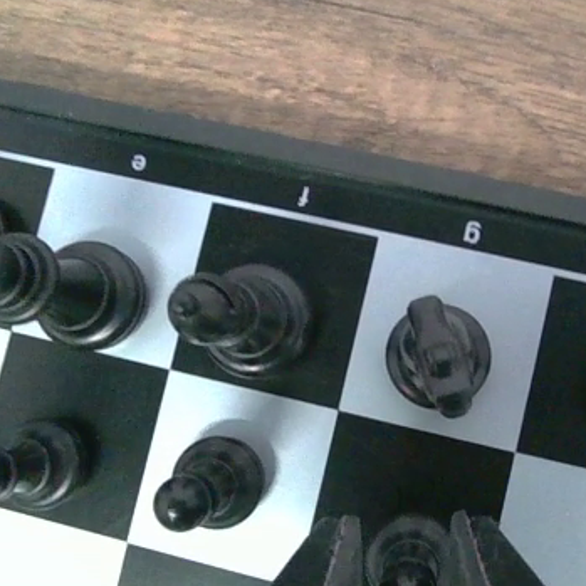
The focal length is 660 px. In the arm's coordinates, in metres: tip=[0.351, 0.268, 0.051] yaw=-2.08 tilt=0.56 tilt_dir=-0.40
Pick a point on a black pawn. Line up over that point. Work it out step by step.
Black pawn: pixel (215, 487)
Where the gripper would land: (407, 545)
Gap right in the image ≈ -0.030 m
Gap up in the image ≈ 0.010 m
Image right, in the arm's axes = (cos(yaw), sin(yaw)) = (cos(-2.08), sin(-2.08)) = (-0.487, -0.873)
Image up, in the arm's axes = (-sin(yaw), cos(yaw)) = (0.873, -0.487)
Move = gap right × image right + gap up × image up = -0.030 × (-0.487, -0.873) + 0.010 × (0.873, -0.487) = (0.023, 0.021) m
Goal = tip + move = (0.351, 0.268) + (0.023, 0.021) = (0.374, 0.289) m
Distance to move = √(0.023² + 0.021²) = 0.031 m
Lined up already (within 0.02 m)? 0.031 ≥ 0.02, so no
